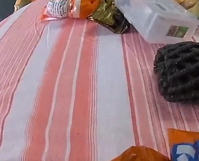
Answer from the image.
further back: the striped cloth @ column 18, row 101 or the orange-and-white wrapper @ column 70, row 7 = The orange-and-white wrapper
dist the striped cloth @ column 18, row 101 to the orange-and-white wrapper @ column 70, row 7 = 14.6 cm
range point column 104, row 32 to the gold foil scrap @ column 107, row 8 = 3.1 cm
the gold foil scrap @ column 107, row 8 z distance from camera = 22.5 cm
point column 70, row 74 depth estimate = 18.0 cm
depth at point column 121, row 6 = 20.2 cm
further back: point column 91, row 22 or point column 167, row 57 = Point column 91, row 22
